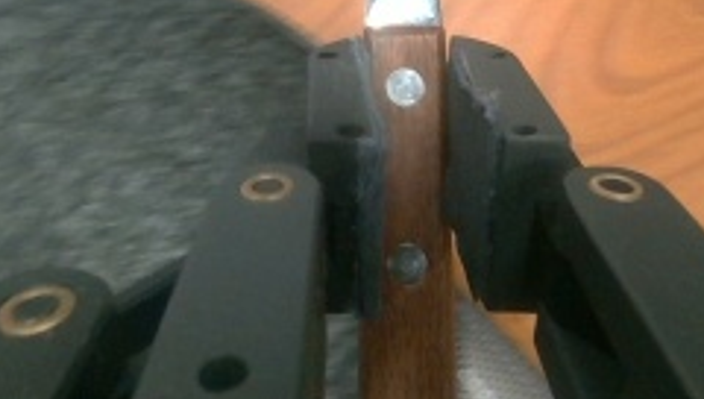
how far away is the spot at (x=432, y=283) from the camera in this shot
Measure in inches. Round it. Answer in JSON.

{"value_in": 4}

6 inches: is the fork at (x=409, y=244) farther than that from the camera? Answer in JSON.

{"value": false}

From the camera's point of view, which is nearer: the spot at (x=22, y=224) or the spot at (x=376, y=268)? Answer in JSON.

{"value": "spot at (x=376, y=268)"}

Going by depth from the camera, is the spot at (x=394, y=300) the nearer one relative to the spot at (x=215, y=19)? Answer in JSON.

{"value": true}

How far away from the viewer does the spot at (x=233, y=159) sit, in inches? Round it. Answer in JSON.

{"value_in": 7}

